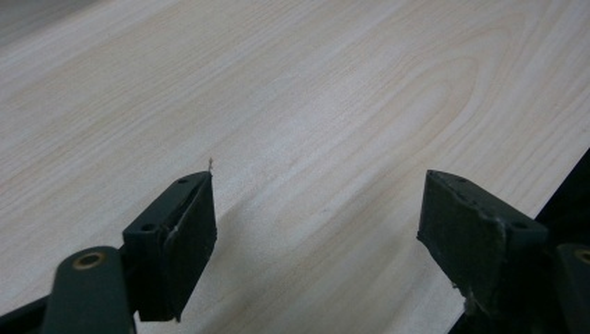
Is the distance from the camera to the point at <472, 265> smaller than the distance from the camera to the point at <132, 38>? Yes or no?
yes
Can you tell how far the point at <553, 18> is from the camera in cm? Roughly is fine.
16
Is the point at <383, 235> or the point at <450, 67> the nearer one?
point at <383, 235>
